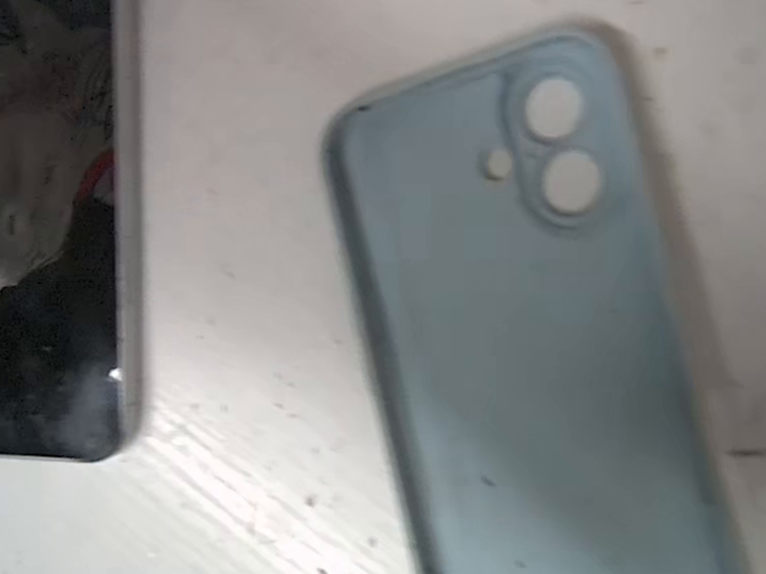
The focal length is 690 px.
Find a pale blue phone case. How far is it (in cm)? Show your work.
Location: (542, 382)
Opposite edges: (381, 420), (689, 348)
Size in pixels = √((689 − 381)² + (420 − 348)²) = 316 px
Real size ≈ 7.7 cm
Depth = focal length × real size / size in pixels = 690 × 7.7 / 316 = 16.8 cm
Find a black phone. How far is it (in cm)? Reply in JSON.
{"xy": [24, 182], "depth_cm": 19.9}
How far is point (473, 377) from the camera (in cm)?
17.4
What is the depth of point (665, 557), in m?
0.164
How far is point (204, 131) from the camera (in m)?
0.191
